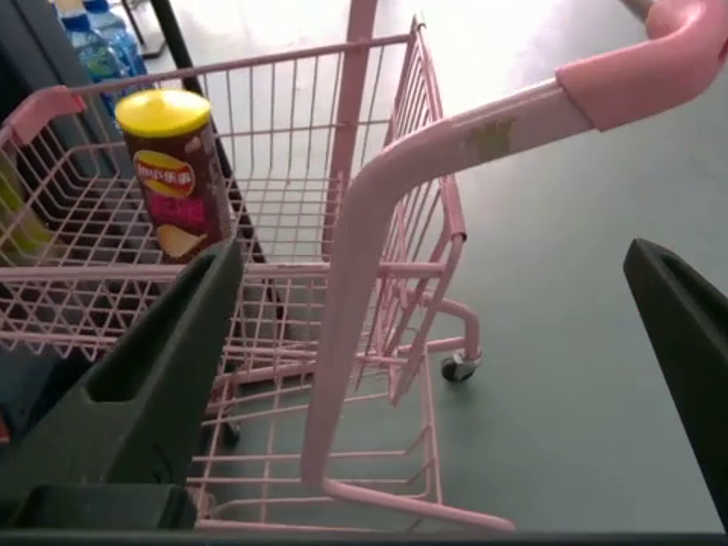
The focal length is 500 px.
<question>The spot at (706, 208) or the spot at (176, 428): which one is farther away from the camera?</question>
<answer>the spot at (706, 208)</answer>
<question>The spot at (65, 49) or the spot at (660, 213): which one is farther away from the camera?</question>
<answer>the spot at (660, 213)</answer>
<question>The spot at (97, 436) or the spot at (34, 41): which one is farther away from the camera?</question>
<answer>the spot at (34, 41)</answer>
